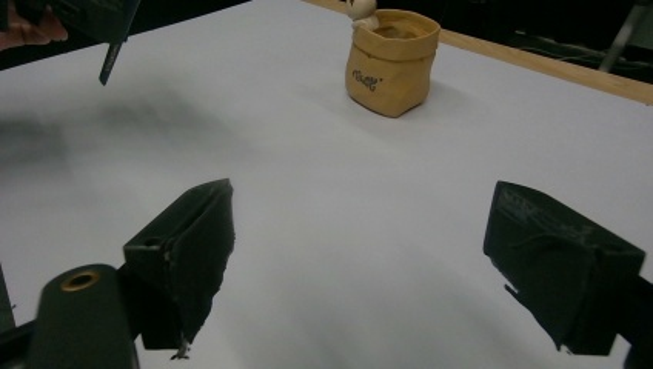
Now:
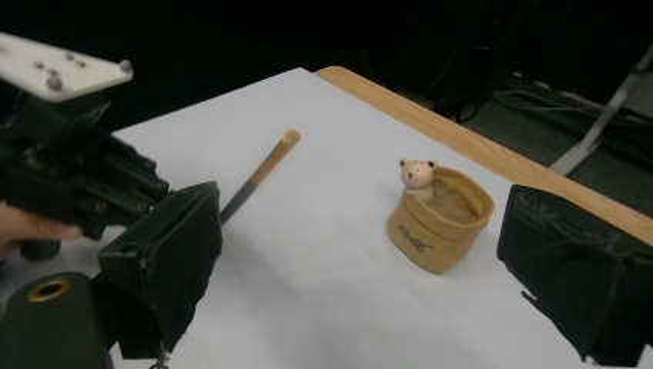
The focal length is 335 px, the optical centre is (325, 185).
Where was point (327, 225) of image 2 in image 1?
[288, 92]
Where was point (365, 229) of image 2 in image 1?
[326, 93]
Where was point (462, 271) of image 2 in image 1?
[421, 115]
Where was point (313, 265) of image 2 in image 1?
[271, 118]
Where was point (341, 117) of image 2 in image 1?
[312, 22]
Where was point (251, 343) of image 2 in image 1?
[203, 172]
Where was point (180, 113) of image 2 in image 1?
[155, 30]
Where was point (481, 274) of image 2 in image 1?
[440, 116]
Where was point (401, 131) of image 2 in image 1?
hidden
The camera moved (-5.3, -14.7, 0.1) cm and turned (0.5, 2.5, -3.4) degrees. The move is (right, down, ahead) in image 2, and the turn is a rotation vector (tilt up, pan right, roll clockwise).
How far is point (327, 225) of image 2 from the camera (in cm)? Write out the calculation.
In image 1: (288, 92)
Lens distortion: small
With the camera's turn undone = (288, 92) rotated by (-0.5, -2.5, 3.4) degrees = (279, 92)
Parallax in y = 92 - 225 = -133 px
Pixels from centre = 92 - 185 = -93 px
Depth = (focal length * move down - pixels from centre * move ahead) / parallax = (335 * (-14.7) - (-93) * 0.1) / (-133) = (-4924.5 - (-9.3)) / (-133) = -4915.2 / (-133) = 37.0 cm
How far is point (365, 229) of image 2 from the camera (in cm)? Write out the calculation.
In image 1: (326, 93)
Lens distortion: small
With the camera's turn undone = (326, 93) rotated by (-0.5, -2.5, 3.4) degrees = (317, 96)
Parallax in y = 96 - 229 = -133 px
Pixels from centre = 96 - 185 = -89 px
Depth = (focal length * move down - pixels from centre * move ahead) / parallax = (335 * (-14.7) - (-89) * 0.1) / (-133) = (-4924.5 - (-8.9)) / (-133) = -4915.6 / (-133) = 37.0 cm
